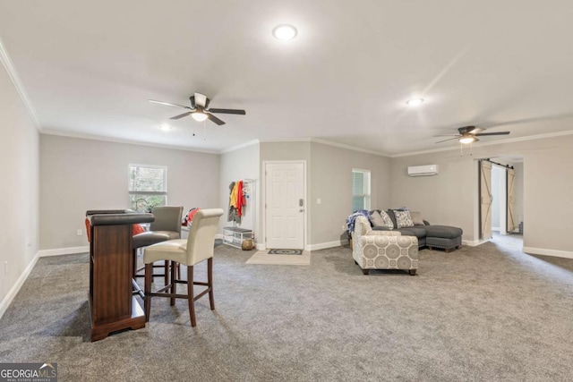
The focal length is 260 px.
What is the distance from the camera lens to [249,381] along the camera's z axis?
5.53ft

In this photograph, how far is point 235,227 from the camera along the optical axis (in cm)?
654

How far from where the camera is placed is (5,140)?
270 centimetres

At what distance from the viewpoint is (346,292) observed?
10.7 ft

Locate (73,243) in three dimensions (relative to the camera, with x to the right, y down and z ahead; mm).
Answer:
(-4399, 1093, 5383)

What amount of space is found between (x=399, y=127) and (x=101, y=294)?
16.3 ft

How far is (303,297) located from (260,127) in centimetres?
309

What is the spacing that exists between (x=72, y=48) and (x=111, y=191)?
13.8 feet

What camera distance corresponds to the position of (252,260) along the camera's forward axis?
4805 millimetres

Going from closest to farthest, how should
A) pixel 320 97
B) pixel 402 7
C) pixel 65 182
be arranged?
pixel 402 7
pixel 320 97
pixel 65 182

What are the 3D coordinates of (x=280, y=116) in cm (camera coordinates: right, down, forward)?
(-9, -121, 423)

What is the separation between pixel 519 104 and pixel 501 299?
260 cm

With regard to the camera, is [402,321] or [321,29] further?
[402,321]

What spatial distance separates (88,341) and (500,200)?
10720mm

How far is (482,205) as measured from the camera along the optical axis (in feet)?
21.5

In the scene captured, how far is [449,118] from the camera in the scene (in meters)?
4.24

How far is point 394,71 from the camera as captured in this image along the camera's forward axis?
2.68 meters

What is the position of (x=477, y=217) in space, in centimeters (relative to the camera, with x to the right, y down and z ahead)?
(473, 66, 644)

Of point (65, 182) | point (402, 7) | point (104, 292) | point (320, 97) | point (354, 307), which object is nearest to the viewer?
point (402, 7)

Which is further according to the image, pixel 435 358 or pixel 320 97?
pixel 320 97

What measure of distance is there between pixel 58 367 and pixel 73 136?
5.10 metres

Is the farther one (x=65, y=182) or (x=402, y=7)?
(x=65, y=182)

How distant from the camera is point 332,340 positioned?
218 cm
